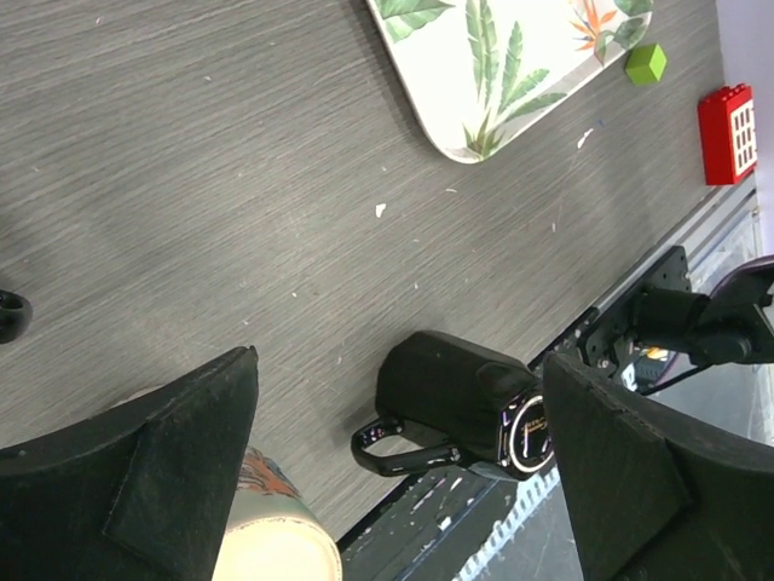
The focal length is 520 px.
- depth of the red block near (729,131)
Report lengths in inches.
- Estimated at 22.6 inches.
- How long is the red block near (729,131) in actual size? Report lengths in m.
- It measures roughly 0.110 meters.
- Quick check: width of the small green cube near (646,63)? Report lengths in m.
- It's about 0.040 meters across.
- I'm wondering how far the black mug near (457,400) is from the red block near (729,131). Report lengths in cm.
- 48.4 centimeters or so.
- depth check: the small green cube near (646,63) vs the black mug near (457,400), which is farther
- The small green cube, I'd say.
